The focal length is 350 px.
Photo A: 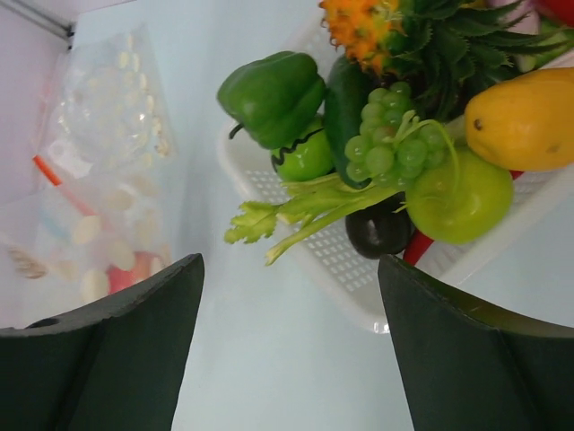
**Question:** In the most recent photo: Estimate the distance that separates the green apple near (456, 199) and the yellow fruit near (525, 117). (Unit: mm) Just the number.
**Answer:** 66

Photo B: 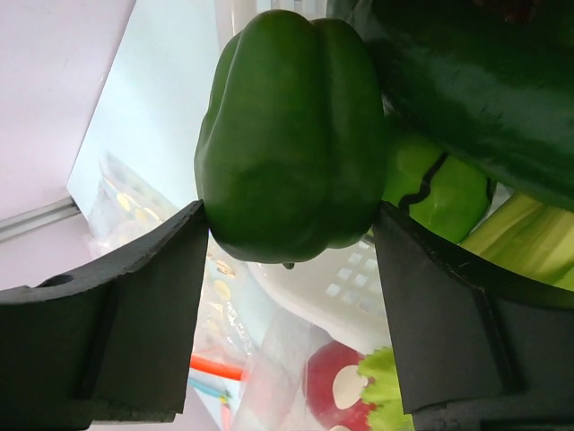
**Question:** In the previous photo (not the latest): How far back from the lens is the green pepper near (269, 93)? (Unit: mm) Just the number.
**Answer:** 293

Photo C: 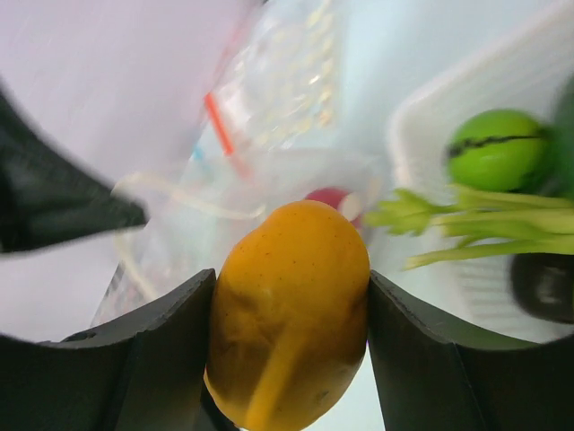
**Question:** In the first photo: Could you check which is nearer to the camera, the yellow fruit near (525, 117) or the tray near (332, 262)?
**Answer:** yellow fruit

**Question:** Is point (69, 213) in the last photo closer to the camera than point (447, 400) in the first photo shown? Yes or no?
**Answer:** no

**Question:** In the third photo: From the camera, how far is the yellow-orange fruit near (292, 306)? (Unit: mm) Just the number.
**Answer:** 113

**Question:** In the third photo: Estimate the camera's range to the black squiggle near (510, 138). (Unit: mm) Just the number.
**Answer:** 269

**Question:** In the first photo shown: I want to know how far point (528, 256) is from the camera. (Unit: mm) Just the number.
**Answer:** 329

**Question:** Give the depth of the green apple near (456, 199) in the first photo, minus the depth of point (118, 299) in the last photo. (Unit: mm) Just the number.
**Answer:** -545

